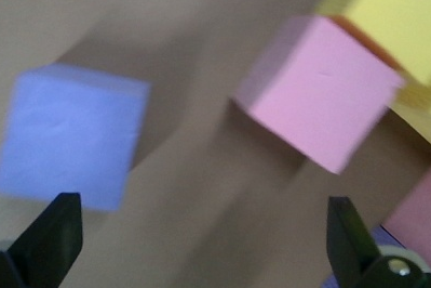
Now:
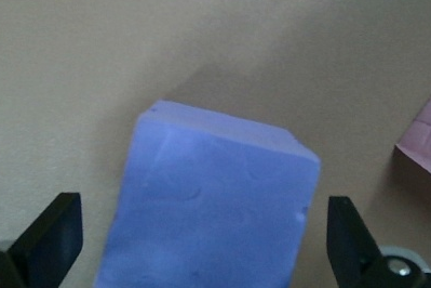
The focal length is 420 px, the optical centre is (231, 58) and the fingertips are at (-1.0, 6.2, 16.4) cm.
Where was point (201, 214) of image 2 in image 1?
[65, 135]
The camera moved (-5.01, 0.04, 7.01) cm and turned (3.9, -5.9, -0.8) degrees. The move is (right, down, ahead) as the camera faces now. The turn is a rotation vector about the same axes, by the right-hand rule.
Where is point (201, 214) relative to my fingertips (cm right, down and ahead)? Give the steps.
In image 1: (65, 135)
Lens distortion: small
Corrected for the turn = (65, 135) rotated by (-3.9, 5.9, 0.8) degrees = (110, 160)
Parallax in x = 110 − 201 = -91 px
Pixels from centre = 110 − 231 = -121 px
Depth = (focal length × move right − pixels from centre × move ahead) ÷ parallax = (420 × (-5.01) − (-121) × 7.01) ÷ (-91) = (-2104.2 − (-848.21)) ÷ (-91) = -1255.99 ÷ (-91) = 13.8 cm
Right of the camera = (x − centre x) × depth ÷ focal length = (201 − 231) × 13.8 ÷ 420 = -1.0 cm
Down from the camera = (y − centre y) × depth ÷ focal length = (214 − 58) × 13.8 ÷ 420 = 5.1 cm
Offset = (right, down, depth) − fingertips = (-1.0, 5.1, 13.8) − (-1.0, 6.2, 16.4) = (0.0, -1.1, -2.6) cm
Between the fingers? maybe
